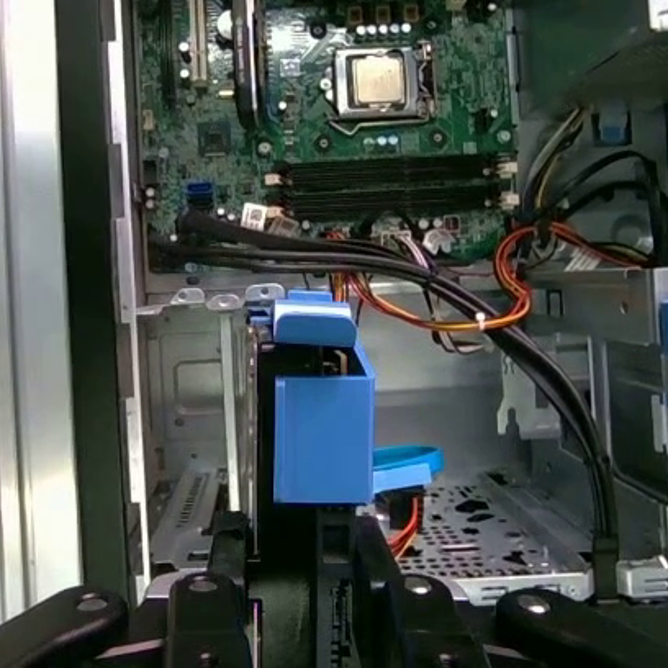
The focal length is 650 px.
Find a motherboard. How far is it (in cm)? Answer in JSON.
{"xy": [323, 90], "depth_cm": 42.3}
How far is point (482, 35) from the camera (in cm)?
42.4
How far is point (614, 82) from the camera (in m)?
0.36
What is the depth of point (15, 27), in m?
0.44
